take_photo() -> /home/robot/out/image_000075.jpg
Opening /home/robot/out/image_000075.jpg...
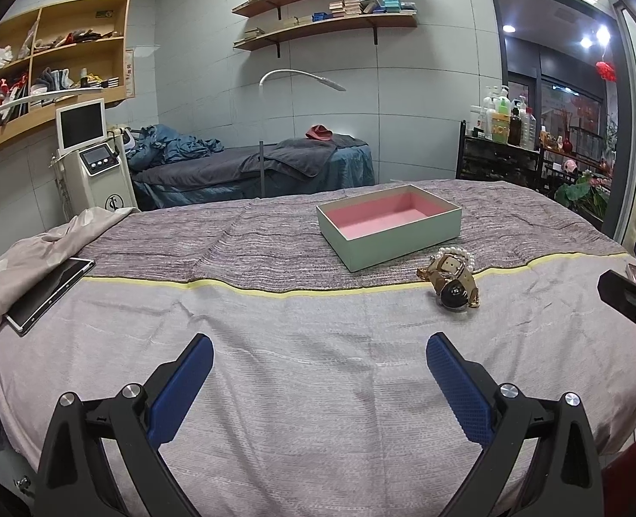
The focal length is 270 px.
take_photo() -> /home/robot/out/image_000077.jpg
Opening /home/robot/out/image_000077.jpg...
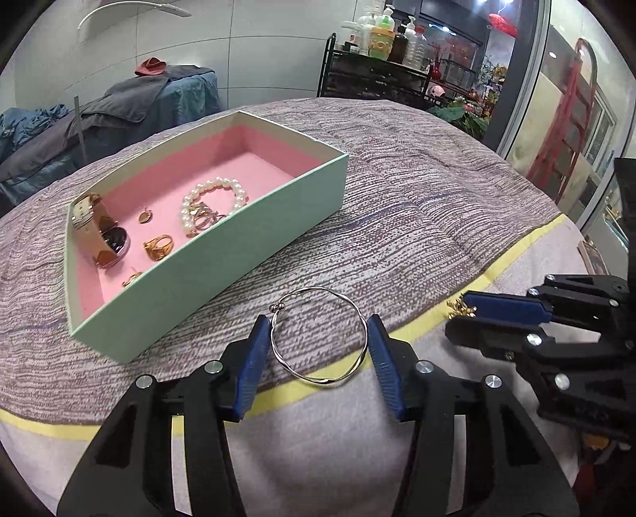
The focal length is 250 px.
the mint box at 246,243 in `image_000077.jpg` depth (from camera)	13.2 cm.
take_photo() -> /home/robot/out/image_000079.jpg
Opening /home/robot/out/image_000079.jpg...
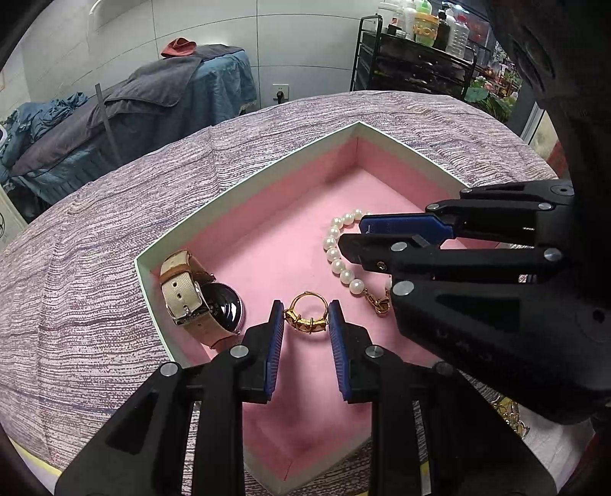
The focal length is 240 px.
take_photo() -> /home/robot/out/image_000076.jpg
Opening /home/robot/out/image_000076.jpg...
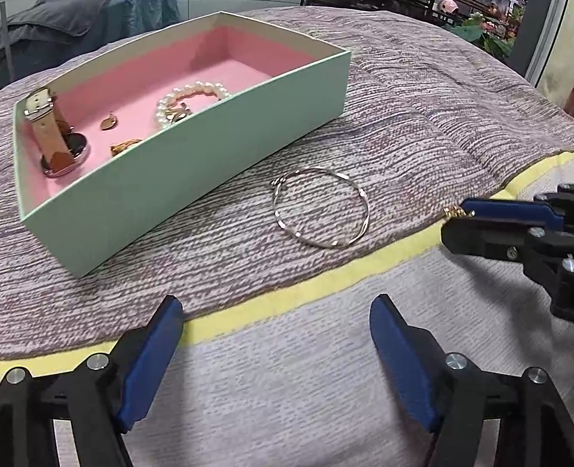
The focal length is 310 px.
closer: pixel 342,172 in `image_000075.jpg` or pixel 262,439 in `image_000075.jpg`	Pixel 262,439 in `image_000075.jpg`.
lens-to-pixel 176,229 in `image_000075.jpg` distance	52.8 cm.
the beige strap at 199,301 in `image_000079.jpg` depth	9.4 cm.
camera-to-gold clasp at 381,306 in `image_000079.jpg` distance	13.9 cm.
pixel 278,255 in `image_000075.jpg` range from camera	40.9 cm.
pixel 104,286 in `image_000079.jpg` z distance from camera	14.8 cm.
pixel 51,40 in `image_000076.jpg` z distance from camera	48.1 cm.
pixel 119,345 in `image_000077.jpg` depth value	9.4 cm.
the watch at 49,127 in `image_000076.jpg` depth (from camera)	13.8 cm.
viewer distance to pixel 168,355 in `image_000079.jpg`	8.4 cm.
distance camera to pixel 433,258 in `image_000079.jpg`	7.0 cm.
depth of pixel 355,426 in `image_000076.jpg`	9.5 cm.
